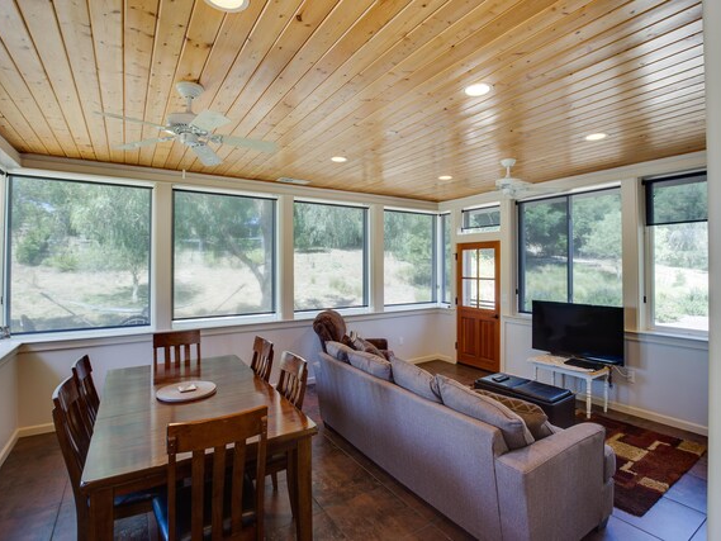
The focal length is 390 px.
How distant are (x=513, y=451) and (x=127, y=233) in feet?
14.4

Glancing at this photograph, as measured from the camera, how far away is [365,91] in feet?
8.04

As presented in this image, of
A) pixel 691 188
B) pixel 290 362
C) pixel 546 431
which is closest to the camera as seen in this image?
pixel 546 431

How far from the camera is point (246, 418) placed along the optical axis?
5.42 ft

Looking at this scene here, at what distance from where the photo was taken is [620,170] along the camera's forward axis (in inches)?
164

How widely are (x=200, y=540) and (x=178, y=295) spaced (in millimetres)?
3570

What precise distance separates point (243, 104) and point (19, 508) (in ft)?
10.0

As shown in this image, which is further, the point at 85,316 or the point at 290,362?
the point at 85,316

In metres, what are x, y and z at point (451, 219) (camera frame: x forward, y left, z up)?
(6.34, -1.50, 0.83)

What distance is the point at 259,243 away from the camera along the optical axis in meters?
5.25

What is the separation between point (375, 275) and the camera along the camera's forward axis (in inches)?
236

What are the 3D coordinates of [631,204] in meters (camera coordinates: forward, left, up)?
(4.08, -2.90, 0.70)

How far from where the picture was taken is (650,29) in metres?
1.75

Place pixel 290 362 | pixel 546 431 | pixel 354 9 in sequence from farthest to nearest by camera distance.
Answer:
pixel 290 362, pixel 546 431, pixel 354 9

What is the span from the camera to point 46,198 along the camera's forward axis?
407 cm

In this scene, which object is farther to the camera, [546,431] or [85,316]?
[85,316]

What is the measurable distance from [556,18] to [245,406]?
8.38 feet

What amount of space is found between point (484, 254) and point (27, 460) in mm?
5542

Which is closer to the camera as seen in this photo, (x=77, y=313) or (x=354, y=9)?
(x=354, y=9)

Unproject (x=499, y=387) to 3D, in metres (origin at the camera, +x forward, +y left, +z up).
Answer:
(3.65, -1.32, -1.10)

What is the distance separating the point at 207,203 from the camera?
16.1 ft

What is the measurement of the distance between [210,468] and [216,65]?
2070 mm

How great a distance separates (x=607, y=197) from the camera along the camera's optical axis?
4.44 meters
